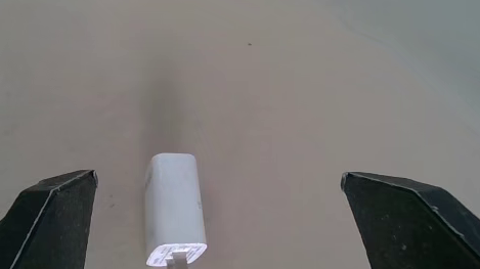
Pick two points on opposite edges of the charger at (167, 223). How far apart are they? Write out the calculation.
True size ≈ 2.4 cm
Endpoints: (146, 224), (203, 222)
Apparent size = √((203 - 146)² + (224 - 222)²) = 57 px
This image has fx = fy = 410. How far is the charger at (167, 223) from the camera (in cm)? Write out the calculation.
Distance = focal length × true size / apparent size = 410 × 2.4 / 57 = 17.3 cm
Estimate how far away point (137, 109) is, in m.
0.216
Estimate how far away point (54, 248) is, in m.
0.073
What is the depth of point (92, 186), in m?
0.101
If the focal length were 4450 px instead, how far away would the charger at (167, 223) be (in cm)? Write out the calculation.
Distance = focal length × true size / apparent size = 4450 × 2.4 / 57 = 187.4 cm
